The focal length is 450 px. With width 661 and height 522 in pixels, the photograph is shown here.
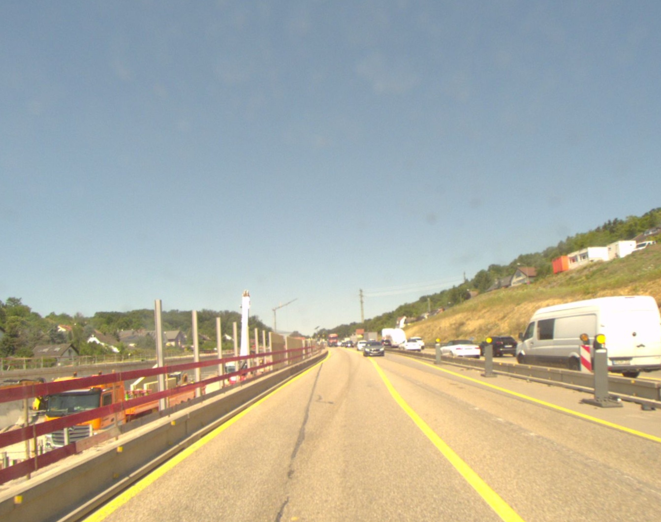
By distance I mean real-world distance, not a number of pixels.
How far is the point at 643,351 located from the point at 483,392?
14.6 ft

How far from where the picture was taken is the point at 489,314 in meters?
67.7

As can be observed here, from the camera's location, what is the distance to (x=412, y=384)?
1489 cm

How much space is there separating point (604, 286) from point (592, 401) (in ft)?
123

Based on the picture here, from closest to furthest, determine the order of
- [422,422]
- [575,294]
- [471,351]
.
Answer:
[422,422] < [471,351] < [575,294]

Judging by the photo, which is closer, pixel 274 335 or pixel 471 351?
pixel 471 351

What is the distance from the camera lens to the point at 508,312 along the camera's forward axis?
197 ft

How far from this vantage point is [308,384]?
16573 mm

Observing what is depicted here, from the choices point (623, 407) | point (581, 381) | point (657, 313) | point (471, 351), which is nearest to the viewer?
point (623, 407)

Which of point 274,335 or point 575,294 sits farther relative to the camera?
point 274,335

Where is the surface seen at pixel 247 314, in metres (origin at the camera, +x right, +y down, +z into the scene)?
(-12.68, 8.33, 68.44)

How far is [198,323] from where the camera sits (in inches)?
909

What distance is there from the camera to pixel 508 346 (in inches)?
1186

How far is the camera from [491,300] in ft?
248

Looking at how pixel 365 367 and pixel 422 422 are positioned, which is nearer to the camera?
pixel 422 422

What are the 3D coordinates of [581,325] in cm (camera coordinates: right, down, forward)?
(802, 208, 1407)

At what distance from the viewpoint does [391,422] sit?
827cm

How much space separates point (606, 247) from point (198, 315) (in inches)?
2912

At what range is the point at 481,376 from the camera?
54.4 feet

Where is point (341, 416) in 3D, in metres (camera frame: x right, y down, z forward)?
(0.25, 3.35, 9.21)

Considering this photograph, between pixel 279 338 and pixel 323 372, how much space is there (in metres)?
37.1

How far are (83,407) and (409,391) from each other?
15692 mm

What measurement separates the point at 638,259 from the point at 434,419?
63168 mm
